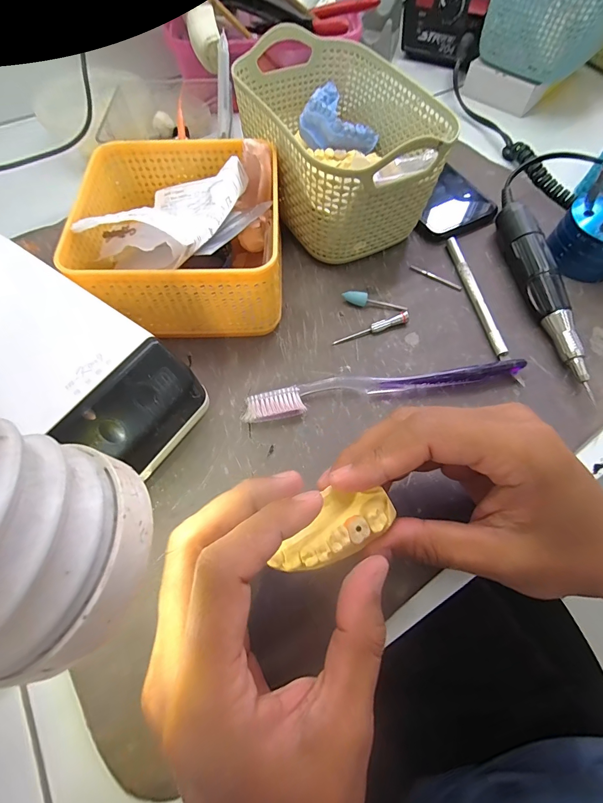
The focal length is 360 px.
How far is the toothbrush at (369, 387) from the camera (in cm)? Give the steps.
Edges: (245, 412), (524, 360)
Real size parallel to the image plane ≈ 18.9 cm
Size in the image = √((524 − 245)² + (412 − 360)²) = 284 px
Distance from the camera = focal length × real size / size in the image = 360 × 18.9 / 284 = 24.0 cm
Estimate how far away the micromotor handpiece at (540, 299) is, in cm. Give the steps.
Edges: (503, 205), (594, 400)
Real size parallel to the image plane ≈ 16.1 cm
Size in the image = √((594 − 503)² + (400 − 205)²) = 215 px
Distance from the camera = focal length × real size / size in the image = 360 × 16.1 / 215 = 27.0 cm
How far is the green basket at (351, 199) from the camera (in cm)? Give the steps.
Edges: (232, 66), (421, 214)
Real size parallel to the image plane ≈ 19.4 cm
Size in the image = √((421 − 232)² + (214 − 66)²) = 240 px
Distance from the camera = focal length × real size / size in the image = 360 × 19.4 / 240 = 29.1 cm
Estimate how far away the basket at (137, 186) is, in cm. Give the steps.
Edges: (55, 249), (281, 249)
Real size parallel to the image plane ≈ 16.2 cm
Size in the image = 281 − 55 = 226 px
Distance from the camera = focal length × real size / size in the image = 360 × 16.2 / 226 = 25.8 cm
